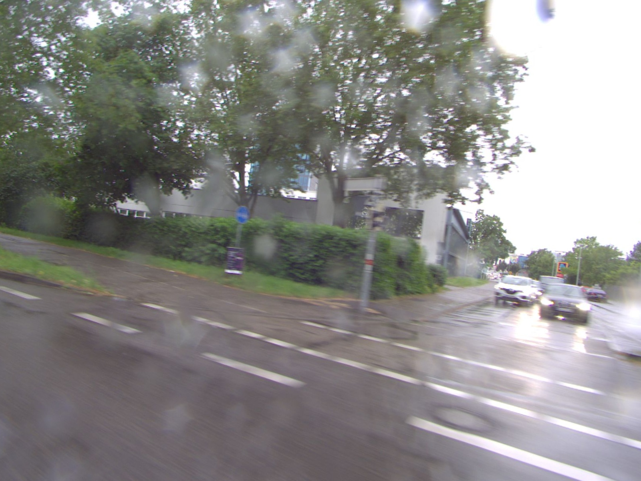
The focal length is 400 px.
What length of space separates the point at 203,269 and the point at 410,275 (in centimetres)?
909

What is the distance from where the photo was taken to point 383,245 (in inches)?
568

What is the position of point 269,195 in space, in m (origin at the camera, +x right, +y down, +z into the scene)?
(-4.06, -3.44, 31.28)

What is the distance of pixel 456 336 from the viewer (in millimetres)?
9534

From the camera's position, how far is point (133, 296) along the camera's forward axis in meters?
9.43

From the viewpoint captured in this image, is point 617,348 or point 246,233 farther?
point 246,233

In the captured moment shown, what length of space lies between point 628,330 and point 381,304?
33.4 feet

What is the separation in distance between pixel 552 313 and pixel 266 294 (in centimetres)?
1206

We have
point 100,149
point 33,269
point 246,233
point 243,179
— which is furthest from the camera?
point 243,179

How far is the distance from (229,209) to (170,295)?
29.5m

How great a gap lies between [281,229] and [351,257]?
11.1 feet

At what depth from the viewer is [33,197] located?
113 ft

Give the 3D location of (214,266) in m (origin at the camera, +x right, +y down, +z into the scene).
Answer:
(-4.70, 1.12, 17.38)

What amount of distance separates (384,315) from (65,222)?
25415 millimetres

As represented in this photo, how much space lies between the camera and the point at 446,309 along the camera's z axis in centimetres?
1516

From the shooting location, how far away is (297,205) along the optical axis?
121 feet

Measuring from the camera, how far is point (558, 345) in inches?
384

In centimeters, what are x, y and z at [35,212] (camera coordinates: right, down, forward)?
(-2233, -209, 3045)

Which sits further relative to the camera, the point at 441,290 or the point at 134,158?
the point at 441,290

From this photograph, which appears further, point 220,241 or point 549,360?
point 220,241

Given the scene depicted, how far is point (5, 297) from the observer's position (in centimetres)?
713

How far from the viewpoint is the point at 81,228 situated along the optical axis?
26019 millimetres

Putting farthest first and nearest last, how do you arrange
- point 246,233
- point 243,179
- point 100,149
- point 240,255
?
point 243,179, point 100,149, point 246,233, point 240,255
